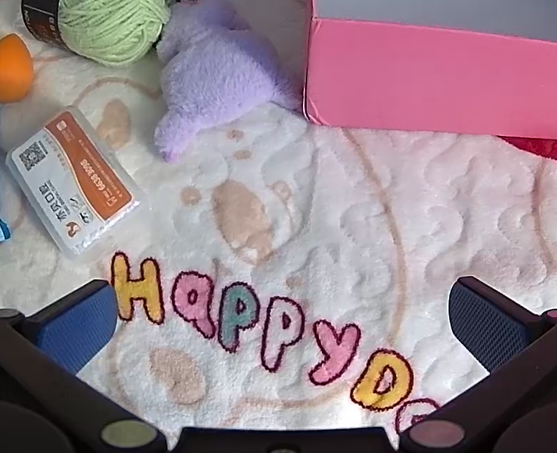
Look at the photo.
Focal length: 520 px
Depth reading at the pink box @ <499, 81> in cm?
26.0 centimetres
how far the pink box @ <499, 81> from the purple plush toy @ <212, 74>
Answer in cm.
16.7 centimetres
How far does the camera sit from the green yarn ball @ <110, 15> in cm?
28.6 centimetres
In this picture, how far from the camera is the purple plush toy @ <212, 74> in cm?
30.1 centimetres
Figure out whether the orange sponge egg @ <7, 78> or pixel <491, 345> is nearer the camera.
pixel <491, 345>
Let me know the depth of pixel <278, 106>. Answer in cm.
33.3 centimetres
